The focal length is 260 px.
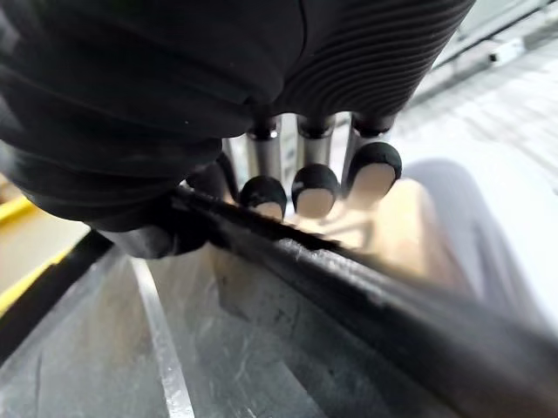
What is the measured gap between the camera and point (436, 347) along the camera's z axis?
0.273 ft

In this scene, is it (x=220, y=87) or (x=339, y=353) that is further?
(x=339, y=353)

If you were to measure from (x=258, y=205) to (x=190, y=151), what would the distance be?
0.05m

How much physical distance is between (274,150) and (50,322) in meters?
0.23

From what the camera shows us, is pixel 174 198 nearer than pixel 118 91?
No

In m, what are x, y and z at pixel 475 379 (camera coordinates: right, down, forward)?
(0.061, 0.048, 0.077)

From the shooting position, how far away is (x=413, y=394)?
9.6cm

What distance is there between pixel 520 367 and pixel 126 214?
0.12 metres

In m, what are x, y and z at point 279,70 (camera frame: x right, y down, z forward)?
(0.002, -0.038, 0.067)

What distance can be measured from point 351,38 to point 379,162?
5.0cm

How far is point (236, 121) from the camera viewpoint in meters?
0.07

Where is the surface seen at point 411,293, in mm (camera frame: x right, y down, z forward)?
(48, 25, 90)

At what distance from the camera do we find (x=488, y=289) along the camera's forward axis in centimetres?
14.9

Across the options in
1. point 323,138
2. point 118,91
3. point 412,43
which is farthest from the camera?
point 323,138

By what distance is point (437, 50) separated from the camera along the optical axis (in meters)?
0.09

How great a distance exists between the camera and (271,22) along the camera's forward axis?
0.187 feet

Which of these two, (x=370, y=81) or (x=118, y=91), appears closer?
(x=118, y=91)

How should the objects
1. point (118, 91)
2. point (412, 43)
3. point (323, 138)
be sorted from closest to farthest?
point (118, 91) → point (412, 43) → point (323, 138)

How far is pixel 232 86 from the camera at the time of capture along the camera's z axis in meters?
0.06

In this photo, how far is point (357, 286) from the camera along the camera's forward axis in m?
0.10

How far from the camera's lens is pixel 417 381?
94 mm

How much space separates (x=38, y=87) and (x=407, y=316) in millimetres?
116

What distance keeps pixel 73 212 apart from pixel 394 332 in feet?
0.36
